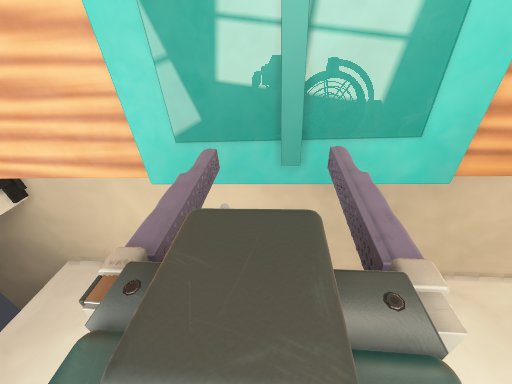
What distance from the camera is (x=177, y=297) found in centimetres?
3.4

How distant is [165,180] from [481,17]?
0.462 metres

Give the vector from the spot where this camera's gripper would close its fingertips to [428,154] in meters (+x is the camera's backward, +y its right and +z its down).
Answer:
(-0.161, 0.240, -0.030)

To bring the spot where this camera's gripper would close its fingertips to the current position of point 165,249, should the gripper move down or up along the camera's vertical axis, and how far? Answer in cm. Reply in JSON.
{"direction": "down", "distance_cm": 4.9}

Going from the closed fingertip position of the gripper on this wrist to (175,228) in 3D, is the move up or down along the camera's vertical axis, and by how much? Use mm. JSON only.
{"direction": "down", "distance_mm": 42}

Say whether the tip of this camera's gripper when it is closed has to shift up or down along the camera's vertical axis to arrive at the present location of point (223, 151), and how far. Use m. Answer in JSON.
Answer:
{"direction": "up", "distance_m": 0.039}

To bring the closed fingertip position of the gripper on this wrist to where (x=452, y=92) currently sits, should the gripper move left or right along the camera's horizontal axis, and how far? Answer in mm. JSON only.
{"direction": "right", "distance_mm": 234}

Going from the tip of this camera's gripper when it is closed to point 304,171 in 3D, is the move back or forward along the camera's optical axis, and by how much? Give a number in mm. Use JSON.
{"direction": "forward", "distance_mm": 196}

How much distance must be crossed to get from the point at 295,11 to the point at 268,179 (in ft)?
0.726

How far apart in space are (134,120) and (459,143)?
0.472 meters

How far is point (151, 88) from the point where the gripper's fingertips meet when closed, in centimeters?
24.5

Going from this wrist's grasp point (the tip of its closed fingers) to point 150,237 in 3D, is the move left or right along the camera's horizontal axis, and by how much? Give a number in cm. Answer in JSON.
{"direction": "left", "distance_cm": 5.5}

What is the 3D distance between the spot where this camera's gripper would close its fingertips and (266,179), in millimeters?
211

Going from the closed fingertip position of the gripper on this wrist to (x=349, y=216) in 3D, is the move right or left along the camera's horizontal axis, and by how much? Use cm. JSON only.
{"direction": "right", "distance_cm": 3.4}

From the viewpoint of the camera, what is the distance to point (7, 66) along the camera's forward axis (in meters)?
0.321

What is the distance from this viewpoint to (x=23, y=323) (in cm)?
147.3

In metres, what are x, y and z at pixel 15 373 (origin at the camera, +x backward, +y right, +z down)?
(-1.242, -1.333, 1.006)

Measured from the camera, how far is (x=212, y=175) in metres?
0.153

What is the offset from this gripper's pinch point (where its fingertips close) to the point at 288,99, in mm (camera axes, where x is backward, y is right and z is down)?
(-130, 31, -97)

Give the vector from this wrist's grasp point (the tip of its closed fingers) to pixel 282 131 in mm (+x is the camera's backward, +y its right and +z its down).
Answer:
(-155, 26, -61)
